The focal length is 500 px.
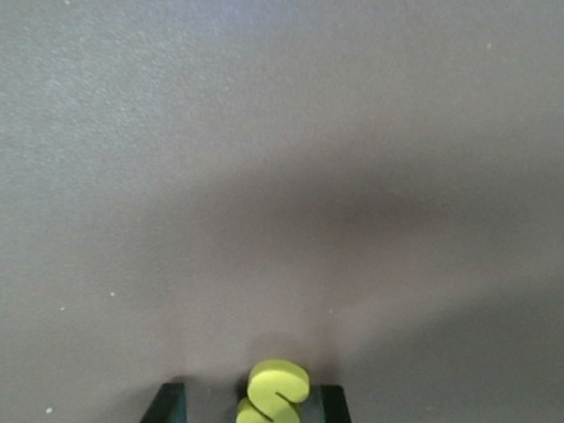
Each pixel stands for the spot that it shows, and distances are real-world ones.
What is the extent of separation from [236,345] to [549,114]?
12.0 cm

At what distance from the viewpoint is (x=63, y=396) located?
0.526ft

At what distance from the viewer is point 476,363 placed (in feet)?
0.524

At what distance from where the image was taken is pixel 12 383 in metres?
0.160

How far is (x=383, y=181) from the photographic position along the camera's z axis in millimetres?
152

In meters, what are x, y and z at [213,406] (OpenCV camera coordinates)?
(-0.023, 0.065, 0.161)

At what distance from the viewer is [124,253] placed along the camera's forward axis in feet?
0.506

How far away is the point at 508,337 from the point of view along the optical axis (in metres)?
0.158

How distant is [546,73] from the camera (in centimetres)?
14.7

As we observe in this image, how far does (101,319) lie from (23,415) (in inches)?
1.72

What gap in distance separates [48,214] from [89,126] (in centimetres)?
3.0

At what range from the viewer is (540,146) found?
0.150 metres

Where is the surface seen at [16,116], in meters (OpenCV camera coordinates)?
(-0.079, -0.028, 0.149)

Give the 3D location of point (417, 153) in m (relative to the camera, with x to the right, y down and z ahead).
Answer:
(0.041, -0.018, 0.150)

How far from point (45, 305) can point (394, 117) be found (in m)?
0.123

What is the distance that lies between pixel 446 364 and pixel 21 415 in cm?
14.2

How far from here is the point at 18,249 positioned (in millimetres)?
154

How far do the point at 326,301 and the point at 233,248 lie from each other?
3.4cm
